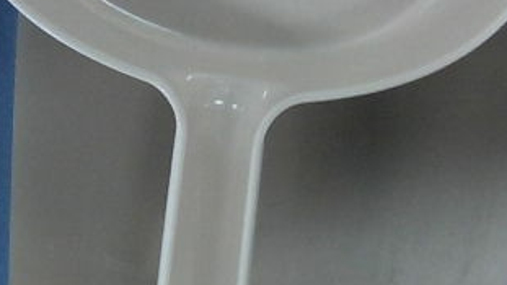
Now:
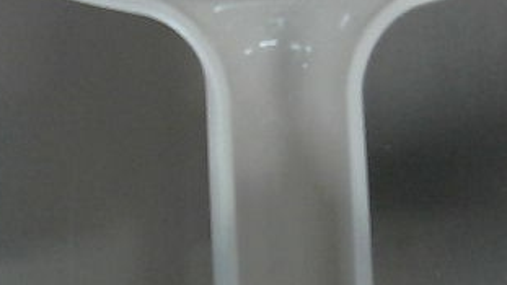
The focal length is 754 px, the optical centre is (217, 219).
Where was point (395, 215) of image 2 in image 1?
[307, 224]
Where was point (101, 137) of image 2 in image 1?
[119, 142]
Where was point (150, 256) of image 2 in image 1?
[140, 225]
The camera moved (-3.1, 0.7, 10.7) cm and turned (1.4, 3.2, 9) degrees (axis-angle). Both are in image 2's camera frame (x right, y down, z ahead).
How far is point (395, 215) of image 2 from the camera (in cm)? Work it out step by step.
Same point in image 1: (307, 224)
Lens distortion: small
With the camera's turn undone = (307, 224) rotated by (-1.4, -3.2, -9) degrees = (266, 232)
Shift in x = 266 − 395 = -129 px
Pixels from centre = 266 − 217 = 49 px
Depth = (focal length × move right − pixels from centre × move ahead) / shift = (754 × (-3.1) − 49 × 10.7) / (-129) = (-2337.4 − 524.3) / (-129) = -2861.7 / (-129) = 22.2 cm
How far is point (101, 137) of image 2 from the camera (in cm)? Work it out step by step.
Same point in image 1: (119, 142)
Lens distortion: small
With the camera's turn undone = (119, 142) rotated by (-1.4, -3.2, -9) degrees = (67, 180)
Shift in y = 180 − 137 = 43 px
Pixels from centre = 180 − 219 = -39 px
Depth = (focal length × move down − pixels from centre × move ahead) / shift = (754 × 0.7 − (-39) × 10.7) / 43 = (527.8 − (-417.3)) / 43 = 945.1 / 43 = 22.0 cm
